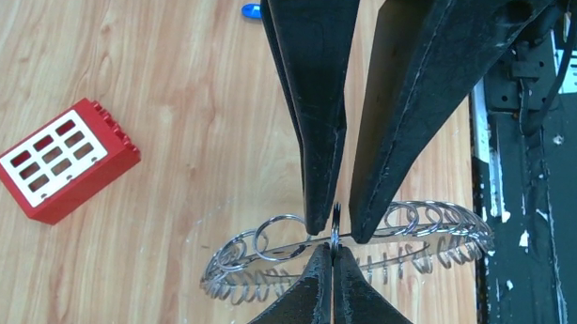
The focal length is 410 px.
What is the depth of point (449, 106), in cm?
9.3
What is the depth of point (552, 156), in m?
0.384
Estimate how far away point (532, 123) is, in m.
0.384
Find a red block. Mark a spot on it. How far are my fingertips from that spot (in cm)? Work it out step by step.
Where the fingertips would meet: at (333, 255), depth ~ 14.9 cm
Red block: at (79, 152), depth ~ 34.2 cm
Forward = object depth - fingertip depth = 34.2 - 14.9 = 19.3 cm
Right of the fingertips ~ -21.8 cm
Down from the fingertips ~ -6.4 cm
Distance = sqrt(forward**2 + right**2 + down**2) = sqrt(19.3**2 + (-21.8)**2 + (-6.4)**2) = 29.8 cm
